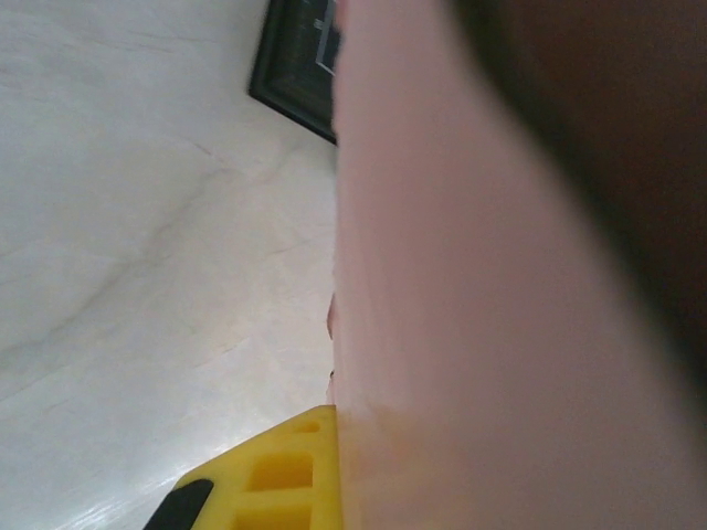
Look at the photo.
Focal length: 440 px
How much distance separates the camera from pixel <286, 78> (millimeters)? 232
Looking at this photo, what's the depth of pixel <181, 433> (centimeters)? 23.8
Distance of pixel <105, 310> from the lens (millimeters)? 208
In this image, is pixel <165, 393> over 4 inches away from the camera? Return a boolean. True
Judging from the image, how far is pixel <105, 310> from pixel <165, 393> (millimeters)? 55
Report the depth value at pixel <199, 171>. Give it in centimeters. 23.8
